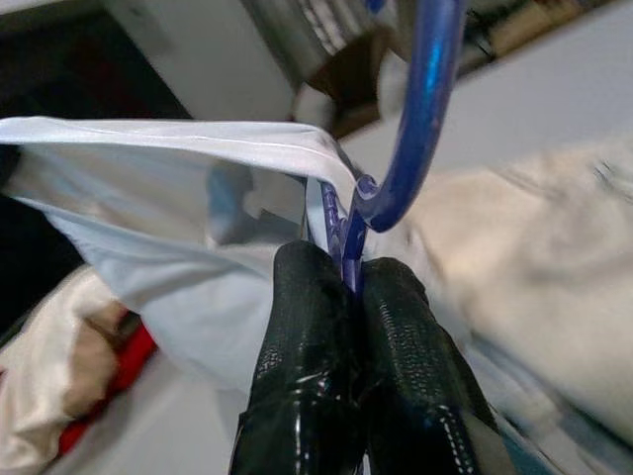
is point (257, 395) closer than 110 millimeters to the camera
(yes/no) -> Yes
Work out how far point (439, 203) is from the camera's viewpoint. Reply in plain English. -> 311 millimeters or so.
Distance from camera: which is greater, point (616, 375) or point (95, 199)? Reply in plain English. -> Farther: point (95, 199)
